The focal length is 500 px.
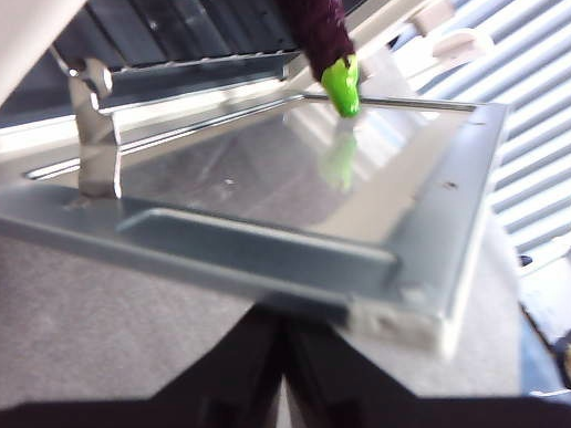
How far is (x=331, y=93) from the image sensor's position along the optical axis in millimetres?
304

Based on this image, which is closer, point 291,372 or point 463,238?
point 291,372

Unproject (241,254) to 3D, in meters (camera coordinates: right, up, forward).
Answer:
(-0.011, -0.010, 0.122)

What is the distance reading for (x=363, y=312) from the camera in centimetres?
10.3

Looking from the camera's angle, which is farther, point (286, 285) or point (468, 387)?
point (468, 387)

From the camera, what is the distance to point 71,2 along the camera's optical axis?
4.25 inches

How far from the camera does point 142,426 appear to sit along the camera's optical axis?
0.179ft

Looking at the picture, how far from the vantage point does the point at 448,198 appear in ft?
0.528

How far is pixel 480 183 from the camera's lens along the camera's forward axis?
171 millimetres

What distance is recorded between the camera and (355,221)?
0.507ft

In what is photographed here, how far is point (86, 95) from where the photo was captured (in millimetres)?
156

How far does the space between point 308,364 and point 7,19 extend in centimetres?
9.4

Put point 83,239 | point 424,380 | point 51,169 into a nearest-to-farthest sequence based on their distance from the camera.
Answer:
point 83,239
point 51,169
point 424,380

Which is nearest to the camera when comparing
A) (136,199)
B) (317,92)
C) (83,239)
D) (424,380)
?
(83,239)

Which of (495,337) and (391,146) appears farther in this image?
(495,337)

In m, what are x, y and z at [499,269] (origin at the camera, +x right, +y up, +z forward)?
(0.322, -0.083, 0.764)

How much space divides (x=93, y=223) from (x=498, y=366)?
55.4 centimetres

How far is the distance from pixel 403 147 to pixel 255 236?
128mm

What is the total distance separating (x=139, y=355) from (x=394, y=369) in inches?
9.11

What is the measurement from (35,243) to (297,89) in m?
0.293

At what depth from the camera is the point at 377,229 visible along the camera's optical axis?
0.475 ft

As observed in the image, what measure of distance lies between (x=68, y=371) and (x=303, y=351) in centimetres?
15.7

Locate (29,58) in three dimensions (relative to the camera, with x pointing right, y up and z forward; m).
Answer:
(-0.061, 0.037, 0.119)
